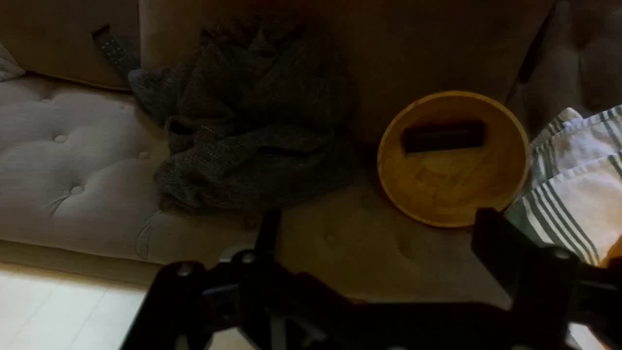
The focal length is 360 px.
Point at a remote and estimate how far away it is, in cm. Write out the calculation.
Location: (443, 138)
Endpoints: (402, 140), (484, 132)
Size in pixels = sqrt((484 - 402)**2 + (140 - 132)**2) = 82 px
Actual size ~ 16.8 cm
Distance from the camera = focal length * actual size / size in pixels = 360 * 16.8 / 82 = 73.8 cm
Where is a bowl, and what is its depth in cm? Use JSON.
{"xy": [446, 189], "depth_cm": 80.9}
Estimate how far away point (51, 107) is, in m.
0.743
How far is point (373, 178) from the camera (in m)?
0.822
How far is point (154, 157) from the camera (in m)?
0.714
